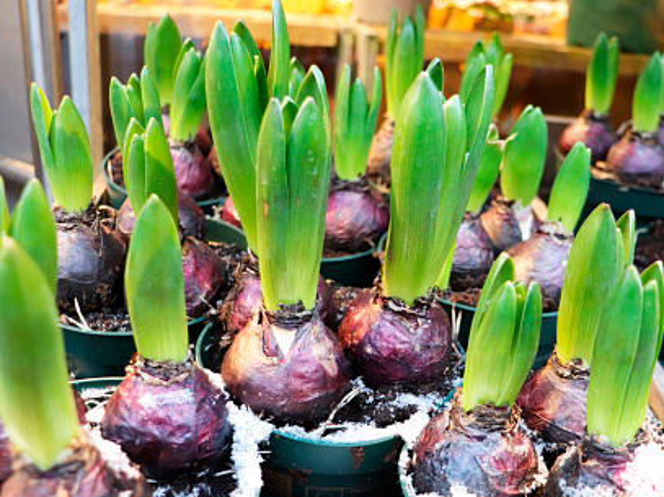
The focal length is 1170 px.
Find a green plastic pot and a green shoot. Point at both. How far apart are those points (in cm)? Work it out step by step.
Green plastic pot: pixel (320, 460), depth ≈ 54.6 cm
Green shoot: pixel (431, 181), depth ≈ 52.7 cm
Offset across the image ≈ 13.8 cm
Depth offset = 54.6 - 52.7 = 1.9 cm
Straight-line distance = √(offset across the image² + depth offset²) = √(13.8² + 1.9²) = 13.9 cm
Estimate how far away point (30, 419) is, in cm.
42.9
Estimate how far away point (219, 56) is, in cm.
51.6
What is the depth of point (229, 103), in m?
0.528
